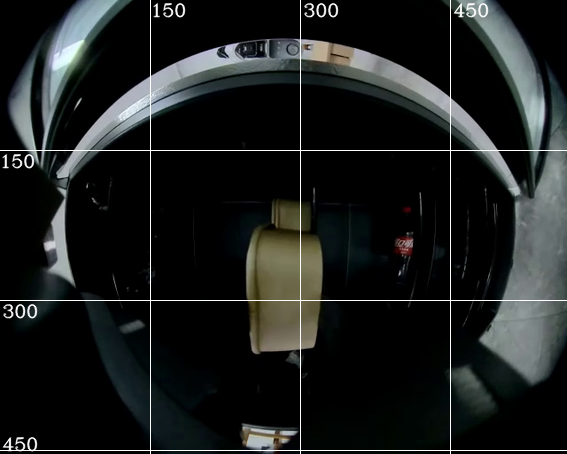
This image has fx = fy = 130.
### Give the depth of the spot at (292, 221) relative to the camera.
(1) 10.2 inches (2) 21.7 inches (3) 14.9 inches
(1)

